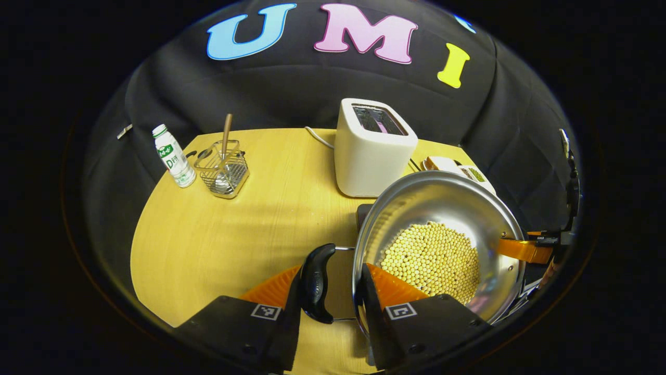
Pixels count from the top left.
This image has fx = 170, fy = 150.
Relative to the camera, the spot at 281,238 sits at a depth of 28 cm.
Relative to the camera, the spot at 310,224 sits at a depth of 31 cm.
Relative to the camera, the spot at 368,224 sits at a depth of 15 cm.
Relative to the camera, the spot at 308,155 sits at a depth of 45 cm.
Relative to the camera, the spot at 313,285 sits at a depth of 11 cm.
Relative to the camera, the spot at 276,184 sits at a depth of 37 cm.
